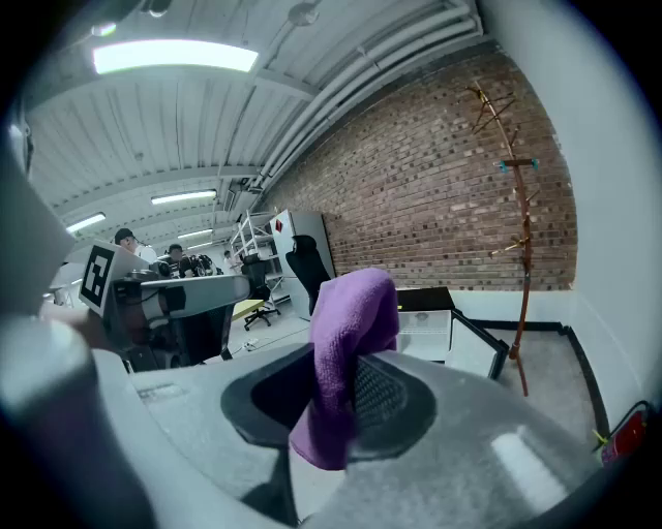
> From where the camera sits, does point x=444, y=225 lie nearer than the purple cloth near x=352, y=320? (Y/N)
N
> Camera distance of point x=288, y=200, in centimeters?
about 262.7 centimeters
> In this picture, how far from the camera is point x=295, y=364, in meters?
about 0.079 meters
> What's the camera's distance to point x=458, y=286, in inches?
about 46.2 inches
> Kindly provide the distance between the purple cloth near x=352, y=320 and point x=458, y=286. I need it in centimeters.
about 155.1 centimeters
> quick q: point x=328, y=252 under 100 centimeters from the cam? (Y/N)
N
